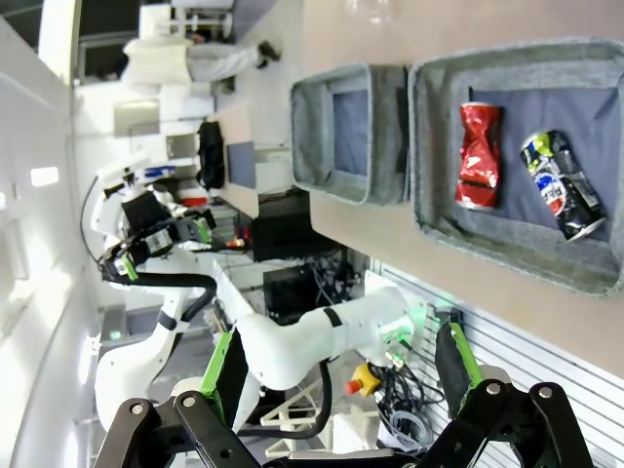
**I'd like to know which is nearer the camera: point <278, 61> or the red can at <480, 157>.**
The red can at <480, 157>

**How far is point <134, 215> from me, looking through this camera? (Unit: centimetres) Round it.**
45cm

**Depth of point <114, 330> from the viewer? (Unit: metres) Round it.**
4.52m

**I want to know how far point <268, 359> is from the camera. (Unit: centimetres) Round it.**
66cm

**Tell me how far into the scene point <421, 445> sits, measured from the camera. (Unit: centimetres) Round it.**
81cm

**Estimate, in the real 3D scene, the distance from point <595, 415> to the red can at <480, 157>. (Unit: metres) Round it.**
0.45m

